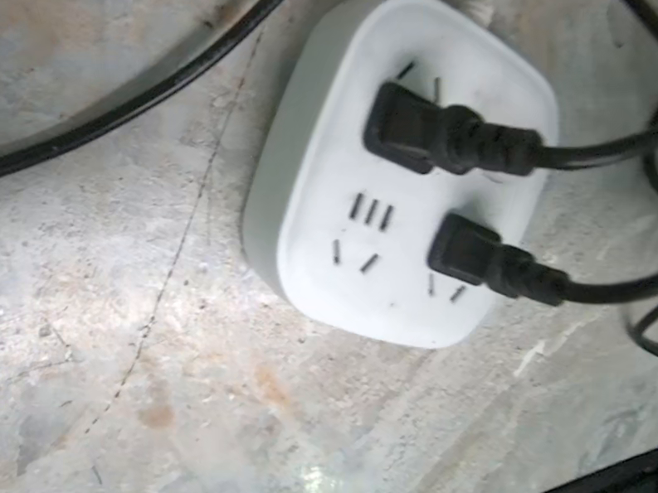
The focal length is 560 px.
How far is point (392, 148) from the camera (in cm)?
16.3
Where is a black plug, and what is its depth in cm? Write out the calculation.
Pixel: (426, 137)
Opposite edges: (370, 115), (531, 170)
Size in pixels = √((531 − 370)² + (170 − 115)²) = 170 px
Real size ≈ 4.8 cm
Distance from the camera = focal length × real size / size in pixels = 560 × 4.8 / 170 = 15.8 cm
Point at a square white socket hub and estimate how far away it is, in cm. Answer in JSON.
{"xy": [343, 213], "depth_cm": 16.8}
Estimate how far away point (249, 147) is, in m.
0.182
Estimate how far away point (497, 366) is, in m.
0.264
